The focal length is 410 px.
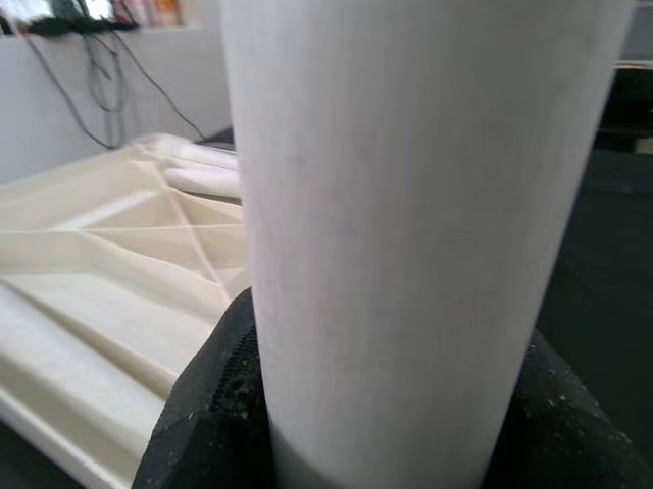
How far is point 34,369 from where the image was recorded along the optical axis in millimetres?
231

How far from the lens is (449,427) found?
0.185 ft

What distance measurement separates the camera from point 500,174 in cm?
4.9

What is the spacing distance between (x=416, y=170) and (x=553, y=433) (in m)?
0.042

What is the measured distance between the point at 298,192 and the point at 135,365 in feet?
0.780

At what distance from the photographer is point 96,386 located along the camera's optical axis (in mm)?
229

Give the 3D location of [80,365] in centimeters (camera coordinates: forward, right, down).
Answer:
(24.2, -14.7, 7.3)

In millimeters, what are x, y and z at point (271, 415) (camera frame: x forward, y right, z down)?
(62, -9, 26)

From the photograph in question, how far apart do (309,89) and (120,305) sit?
0.965ft

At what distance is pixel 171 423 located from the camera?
0.058m

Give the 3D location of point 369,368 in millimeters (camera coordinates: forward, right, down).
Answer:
(56, 5, 17)

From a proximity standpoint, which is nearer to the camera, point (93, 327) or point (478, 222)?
point (478, 222)

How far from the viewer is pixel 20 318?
0.273 metres

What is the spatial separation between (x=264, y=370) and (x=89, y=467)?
18.1cm

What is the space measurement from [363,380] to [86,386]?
230 mm

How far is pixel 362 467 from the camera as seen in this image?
57 mm

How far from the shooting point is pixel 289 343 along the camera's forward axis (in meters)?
0.057

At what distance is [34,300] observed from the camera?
0.973ft

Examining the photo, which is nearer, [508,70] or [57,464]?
[508,70]

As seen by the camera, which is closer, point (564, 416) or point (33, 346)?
point (564, 416)
